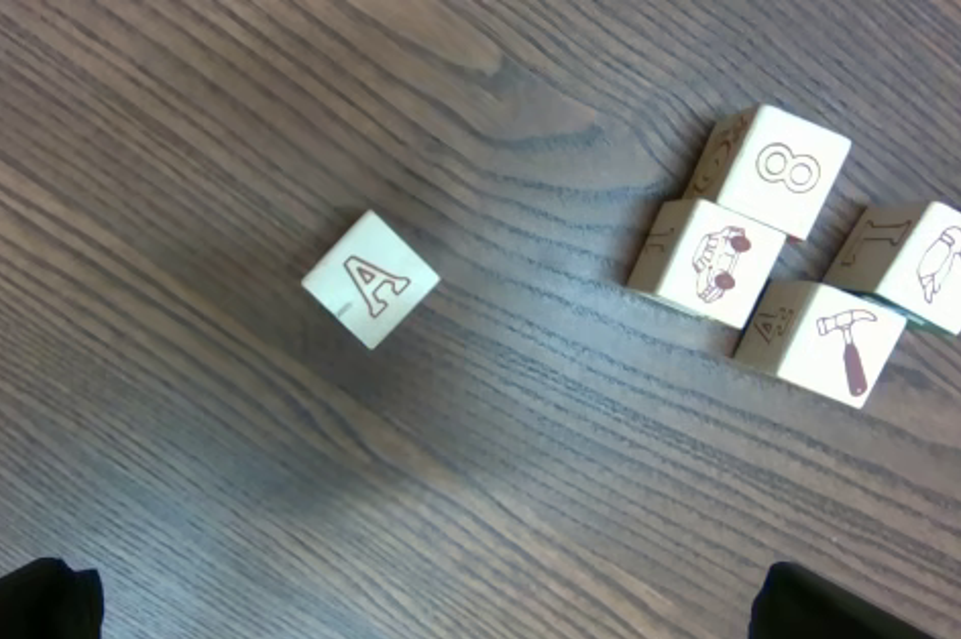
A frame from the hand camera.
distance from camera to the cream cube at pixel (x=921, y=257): 19cm
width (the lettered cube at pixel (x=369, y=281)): 3cm
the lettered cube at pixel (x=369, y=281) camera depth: 19cm
